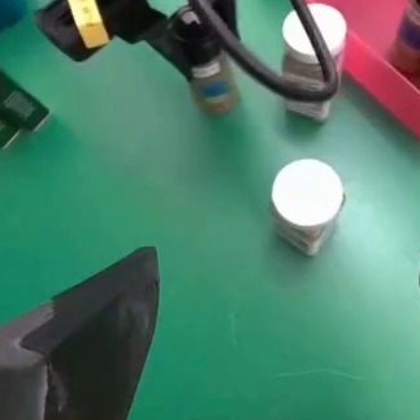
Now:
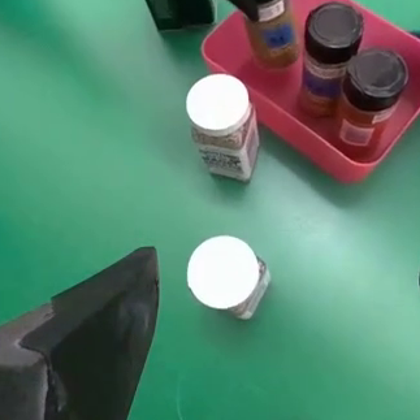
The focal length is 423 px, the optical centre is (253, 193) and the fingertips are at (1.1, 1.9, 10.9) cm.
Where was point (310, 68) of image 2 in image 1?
[412, 16]
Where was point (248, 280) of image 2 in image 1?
[330, 207]
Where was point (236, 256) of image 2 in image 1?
[320, 178]
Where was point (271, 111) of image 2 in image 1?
[362, 55]
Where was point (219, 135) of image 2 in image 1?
[310, 63]
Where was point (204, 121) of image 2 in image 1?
[299, 44]
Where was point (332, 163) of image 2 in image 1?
[416, 115]
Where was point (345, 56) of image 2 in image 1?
out of view
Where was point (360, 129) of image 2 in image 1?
out of view
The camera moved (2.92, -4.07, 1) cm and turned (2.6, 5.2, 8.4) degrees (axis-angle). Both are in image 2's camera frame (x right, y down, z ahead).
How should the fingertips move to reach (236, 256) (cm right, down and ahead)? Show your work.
Same point in image 1: (320, 178)
Lens distortion: small
Corrected for the turn = (320, 178) rotated by (-2.6, -5.2, -8.4) degrees = (280, 190)
Disparity in y = 190 - 256 = -66 px
Pixels from centre = 190 - 193 = -3 px
Depth = (focal length * move down - pixels from centre * move ahead) / disparity = (423 * (-4.07) - (-3) * 1) / (-66) = (-1721.61 - (-3)) / (-66) = -1718.61 / (-66) = 26.0 cm
Right of the camera = (x - centre x) * depth / focal length = (236 - 253) * 26.0 / 423 = -1.0 cm
Down from the camera = (y - centre y) * depth / focal length = (256 - 193) * 26.0 / 423 = 3.9 cm
Offset = (right, down, depth) - fingertips = (-1.0, 3.9, 26.0) - (1.1, 1.9, 10.9) = (-2.1, 2.0, 15.1) cm
Would closing now pinch that exact spot? no
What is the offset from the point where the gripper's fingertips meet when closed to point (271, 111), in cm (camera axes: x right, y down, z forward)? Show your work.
Same point in image 1: (362, 55)
Lens distortion: small
Corrected for the turn = (362, 55) rotated by (-2.6, -5.2, -8.4) degrees = (302, 67)
Disparity in y = 67 - 111 = -44 px
Pixels from centre = 67 - 193 = -126 px
Depth = (focal length * move down - pixels from centre * move ahead) / disparity = (423 * (-4.07) - (-126) * 1) / (-44) = (-1721.61 - (-126)) / (-44) = -1595.61 / (-44) = 36.3 cm
Right of the camera = (x - centre x) * depth / focal length = (271 - 253) * 36.3 / 423 = 1.5 cm
Down from the camera = (y - centre y) * depth / focal length = (111 - 193) * 36.3 / 423 = -7.0 cm
Offset = (right, down, depth) - fingertips = (1.5, -7.0, 36.3) - (1.1, 1.9, 10.9) = (0.4, -8.9, 25.4) cm
Would closing now pinch that exact spot? no
